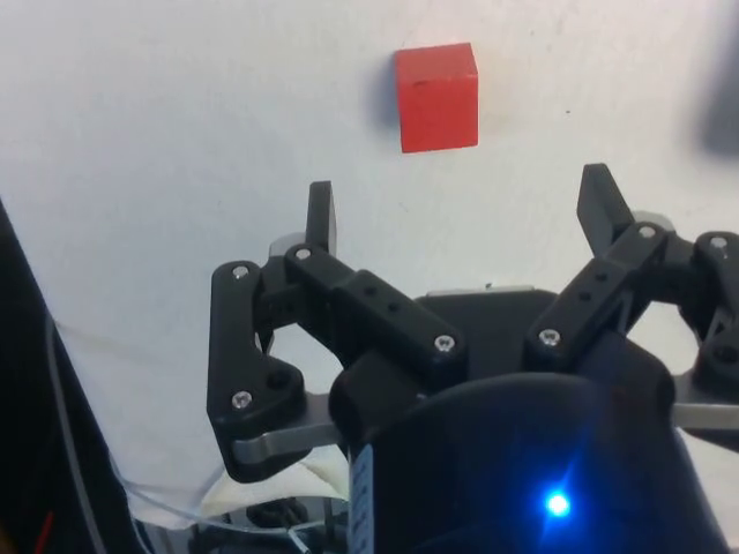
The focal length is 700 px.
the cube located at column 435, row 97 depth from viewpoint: 430mm
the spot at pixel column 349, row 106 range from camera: 492mm
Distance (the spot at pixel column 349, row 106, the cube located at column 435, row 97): 83mm
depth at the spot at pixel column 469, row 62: 434mm
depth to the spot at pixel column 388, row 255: 576mm
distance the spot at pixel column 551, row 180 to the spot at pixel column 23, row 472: 995mm
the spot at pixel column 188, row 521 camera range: 826mm
